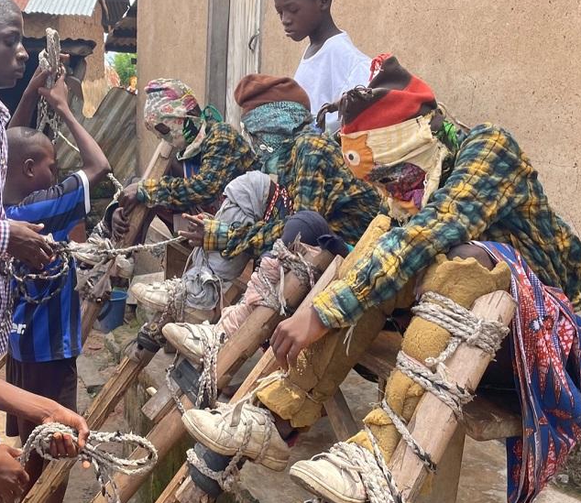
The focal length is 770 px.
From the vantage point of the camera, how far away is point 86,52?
903 cm

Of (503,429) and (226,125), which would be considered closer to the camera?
(503,429)

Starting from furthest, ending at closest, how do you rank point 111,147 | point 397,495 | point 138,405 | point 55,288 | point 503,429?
point 111,147 → point 138,405 → point 55,288 → point 503,429 → point 397,495

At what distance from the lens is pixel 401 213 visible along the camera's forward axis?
7.43 ft

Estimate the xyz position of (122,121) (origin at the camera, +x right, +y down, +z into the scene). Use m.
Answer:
(-1.88, -1.45, 8.51)

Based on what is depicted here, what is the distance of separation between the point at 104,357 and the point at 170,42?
10.2 ft

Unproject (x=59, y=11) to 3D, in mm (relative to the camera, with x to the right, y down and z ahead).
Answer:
(-2875, -2986, 9418)

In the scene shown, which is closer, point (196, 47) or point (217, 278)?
point (217, 278)

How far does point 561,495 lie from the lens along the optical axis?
2865 millimetres

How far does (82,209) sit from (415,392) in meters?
1.84

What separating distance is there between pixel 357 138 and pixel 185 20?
5.13 m

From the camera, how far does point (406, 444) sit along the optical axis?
5.82 ft

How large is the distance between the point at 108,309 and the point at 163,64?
109 inches

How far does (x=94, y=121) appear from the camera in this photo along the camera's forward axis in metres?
8.51

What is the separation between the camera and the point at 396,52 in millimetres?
3973

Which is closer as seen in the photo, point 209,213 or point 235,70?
point 209,213

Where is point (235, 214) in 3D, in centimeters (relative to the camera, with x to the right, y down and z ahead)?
(-21, -14, 302)

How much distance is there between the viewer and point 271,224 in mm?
2984

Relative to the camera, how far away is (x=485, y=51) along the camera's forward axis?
131 inches

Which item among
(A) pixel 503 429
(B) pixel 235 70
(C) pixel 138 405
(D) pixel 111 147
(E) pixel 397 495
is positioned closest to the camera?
(E) pixel 397 495

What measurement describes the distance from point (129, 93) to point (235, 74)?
2814mm

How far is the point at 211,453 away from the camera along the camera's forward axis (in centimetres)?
205

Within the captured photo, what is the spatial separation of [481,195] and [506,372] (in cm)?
52
